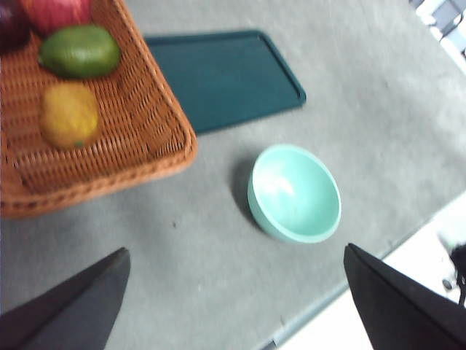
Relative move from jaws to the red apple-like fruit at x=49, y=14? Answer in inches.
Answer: left 7.9 inches, up 4.2 inches and forward 11.0 inches
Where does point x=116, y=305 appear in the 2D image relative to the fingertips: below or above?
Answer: below
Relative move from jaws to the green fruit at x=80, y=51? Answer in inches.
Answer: left 6.6 inches, up 2.8 inches and forward 10.5 inches
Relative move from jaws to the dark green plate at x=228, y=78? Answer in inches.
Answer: left 0.6 inches, up 1.3 inches and forward 16.5 inches
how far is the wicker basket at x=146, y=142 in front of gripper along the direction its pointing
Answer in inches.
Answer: ~10.6 inches
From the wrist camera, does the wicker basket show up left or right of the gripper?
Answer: left
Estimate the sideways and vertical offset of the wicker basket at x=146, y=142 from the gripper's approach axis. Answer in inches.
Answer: left 4.3 inches and down 1.1 inches
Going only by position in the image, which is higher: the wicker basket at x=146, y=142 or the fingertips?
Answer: the wicker basket at x=146, y=142
